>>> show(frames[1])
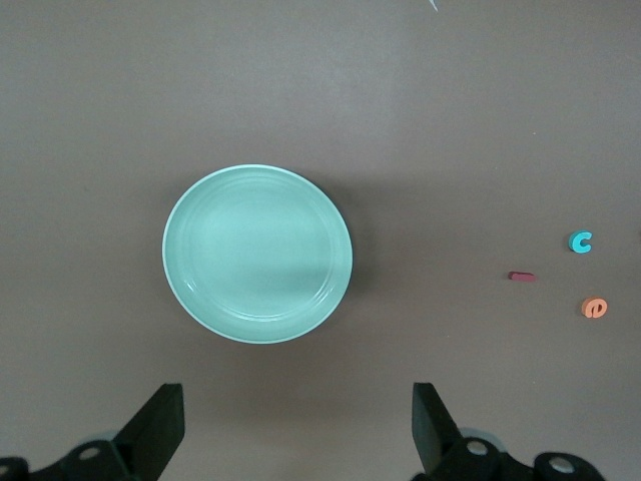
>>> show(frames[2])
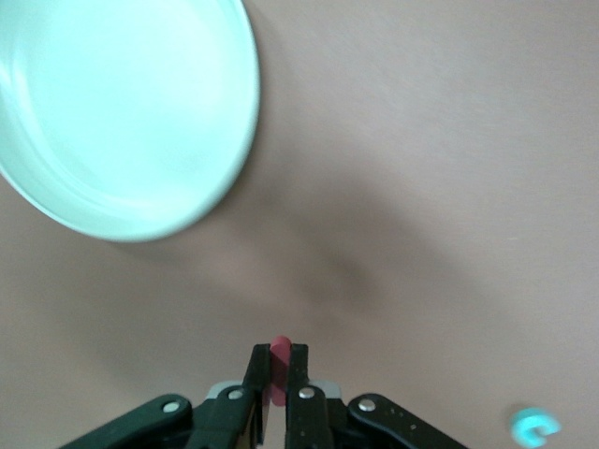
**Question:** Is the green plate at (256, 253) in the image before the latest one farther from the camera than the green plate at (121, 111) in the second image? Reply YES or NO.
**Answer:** YES

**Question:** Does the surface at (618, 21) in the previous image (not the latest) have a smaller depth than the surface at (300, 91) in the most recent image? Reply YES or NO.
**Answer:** NO

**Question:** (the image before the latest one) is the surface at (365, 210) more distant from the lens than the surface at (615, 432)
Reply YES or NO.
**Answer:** NO

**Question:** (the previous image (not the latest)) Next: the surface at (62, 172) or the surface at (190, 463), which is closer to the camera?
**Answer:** The surface at (62, 172)

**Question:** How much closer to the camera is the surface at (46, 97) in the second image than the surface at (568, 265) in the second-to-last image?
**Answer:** 19.3 centimetres

